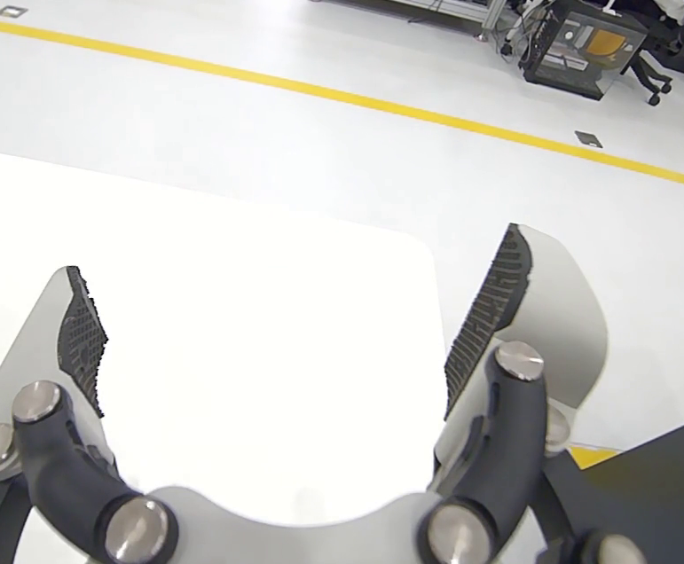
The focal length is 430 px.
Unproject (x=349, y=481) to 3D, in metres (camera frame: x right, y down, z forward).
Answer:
(0.002, 0.137, 0.299)

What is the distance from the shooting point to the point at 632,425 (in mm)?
1208

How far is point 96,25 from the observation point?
6.100 ft

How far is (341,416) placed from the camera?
32.4 cm

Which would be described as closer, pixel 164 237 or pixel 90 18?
pixel 164 237

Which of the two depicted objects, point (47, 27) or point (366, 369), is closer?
point (366, 369)

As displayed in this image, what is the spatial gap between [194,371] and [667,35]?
10.655ft

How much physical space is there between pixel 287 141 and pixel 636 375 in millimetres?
1388

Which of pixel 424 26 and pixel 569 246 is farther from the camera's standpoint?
pixel 424 26

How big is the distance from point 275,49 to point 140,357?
2120 mm

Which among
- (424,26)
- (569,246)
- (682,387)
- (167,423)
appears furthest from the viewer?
(424,26)

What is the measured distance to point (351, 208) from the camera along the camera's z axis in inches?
56.99

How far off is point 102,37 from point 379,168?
146.3 cm

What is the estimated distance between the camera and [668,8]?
2.332m

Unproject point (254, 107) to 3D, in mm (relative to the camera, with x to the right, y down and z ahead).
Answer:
(-382, -712, 1694)

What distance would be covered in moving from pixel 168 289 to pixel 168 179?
3.787ft

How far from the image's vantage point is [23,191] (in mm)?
383

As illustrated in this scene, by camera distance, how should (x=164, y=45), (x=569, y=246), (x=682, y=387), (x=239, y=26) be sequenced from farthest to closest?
(x=239, y=26) → (x=164, y=45) → (x=569, y=246) → (x=682, y=387)

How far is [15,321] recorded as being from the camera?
0.309 m

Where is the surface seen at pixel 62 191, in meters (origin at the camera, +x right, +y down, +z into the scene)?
(-0.281, -0.087, 0.392)

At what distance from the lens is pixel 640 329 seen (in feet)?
4.663

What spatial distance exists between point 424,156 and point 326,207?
549 millimetres

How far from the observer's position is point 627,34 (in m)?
2.254
